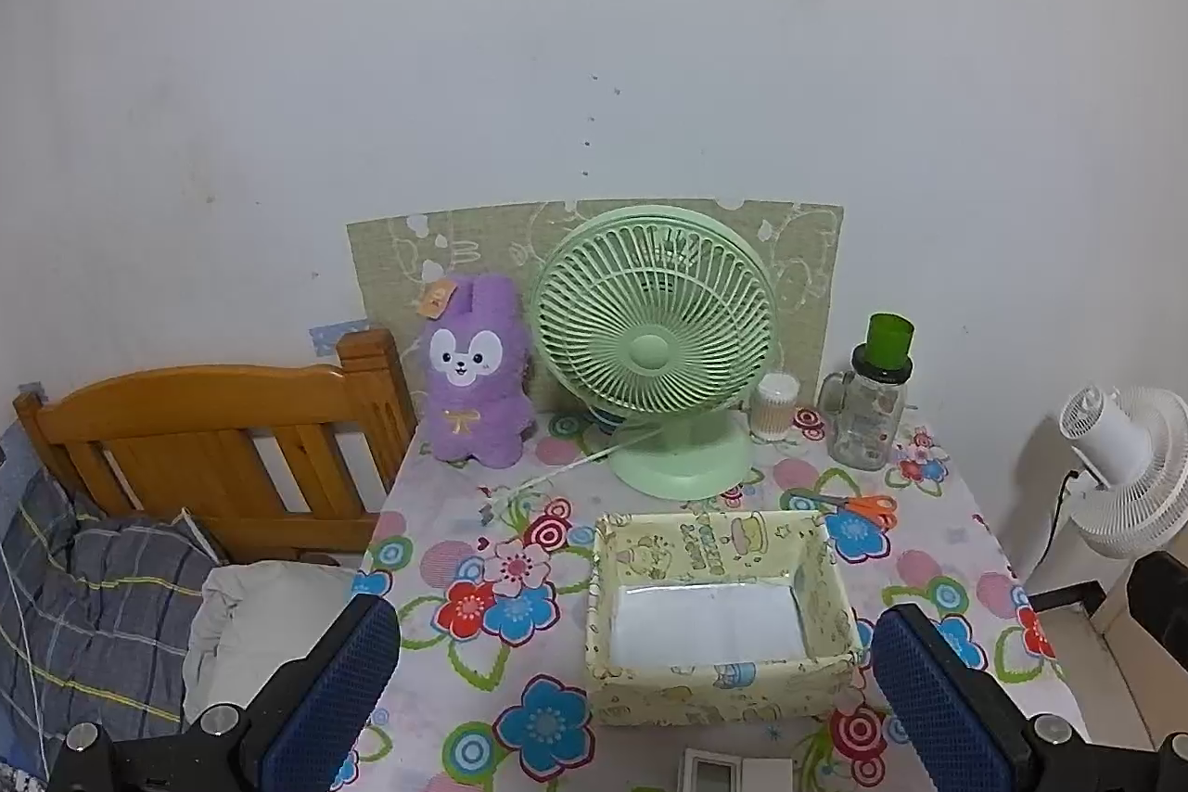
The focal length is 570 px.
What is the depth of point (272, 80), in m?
0.468
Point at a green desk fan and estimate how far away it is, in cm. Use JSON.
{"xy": [653, 308], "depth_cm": 44.8}
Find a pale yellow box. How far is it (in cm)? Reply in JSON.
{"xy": [673, 547], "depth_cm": 49.5}
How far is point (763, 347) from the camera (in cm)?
49.1
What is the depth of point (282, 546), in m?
0.877
